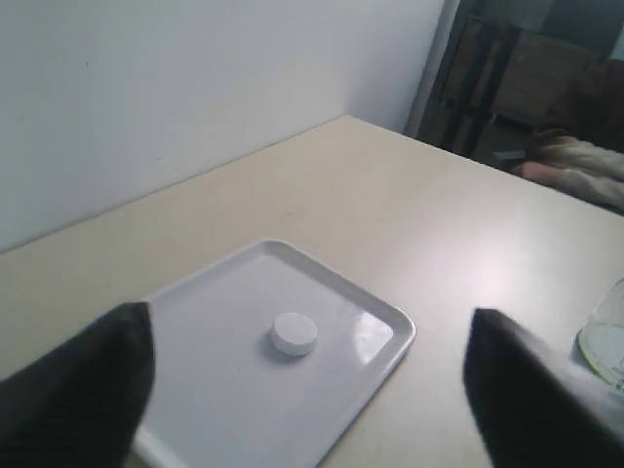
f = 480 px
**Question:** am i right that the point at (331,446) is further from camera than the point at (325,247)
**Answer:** no

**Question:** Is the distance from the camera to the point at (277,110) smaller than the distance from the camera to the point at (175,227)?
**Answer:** no

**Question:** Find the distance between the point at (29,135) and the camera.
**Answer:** 0.427 m

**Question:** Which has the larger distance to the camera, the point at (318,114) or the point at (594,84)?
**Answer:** the point at (594,84)

